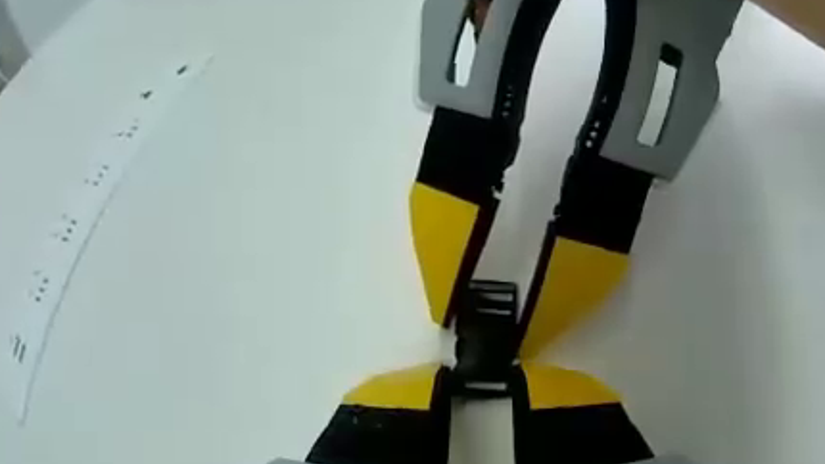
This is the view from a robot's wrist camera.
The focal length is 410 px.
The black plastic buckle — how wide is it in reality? Close to 0.018 m.
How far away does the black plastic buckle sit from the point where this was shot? Approximately 0.121 m.
